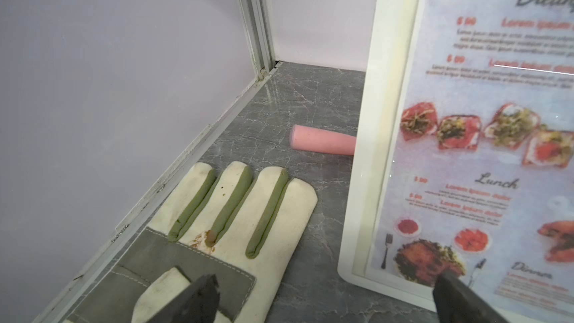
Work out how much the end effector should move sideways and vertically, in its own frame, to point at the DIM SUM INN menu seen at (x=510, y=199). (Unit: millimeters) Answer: right 94; up 21
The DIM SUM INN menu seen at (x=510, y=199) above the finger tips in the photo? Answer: yes
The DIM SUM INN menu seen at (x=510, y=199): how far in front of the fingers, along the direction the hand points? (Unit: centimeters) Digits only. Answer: 2.8
